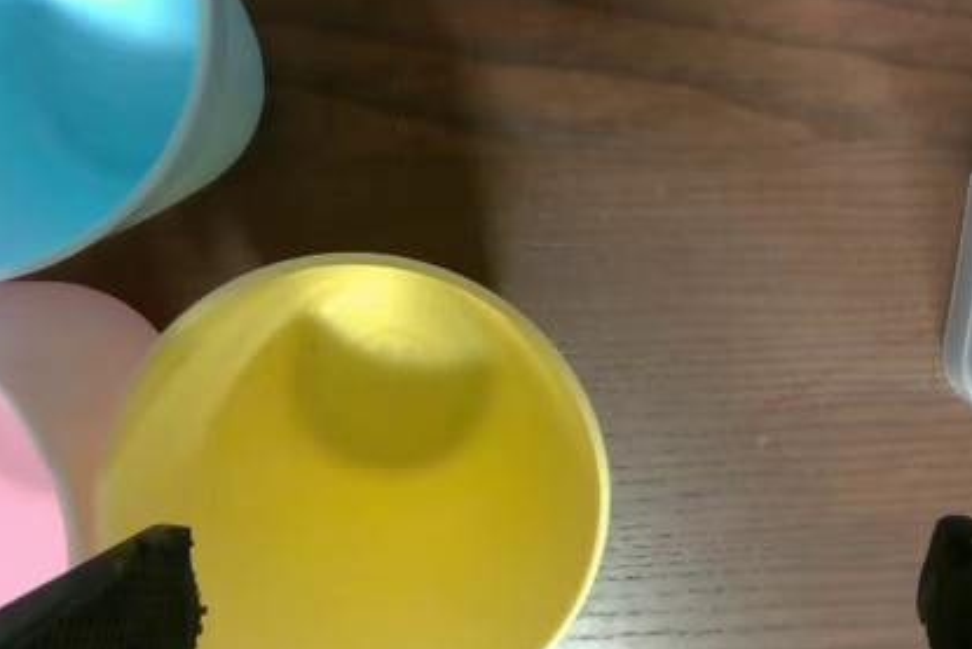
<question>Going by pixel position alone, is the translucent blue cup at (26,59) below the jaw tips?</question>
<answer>No.</answer>
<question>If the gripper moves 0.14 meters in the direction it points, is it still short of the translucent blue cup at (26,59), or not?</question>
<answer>No.</answer>
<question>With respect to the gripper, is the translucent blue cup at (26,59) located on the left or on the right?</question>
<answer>Left.</answer>
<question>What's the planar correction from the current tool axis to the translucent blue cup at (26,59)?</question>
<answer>0.116 meters left, then 0.044 meters up.</answer>
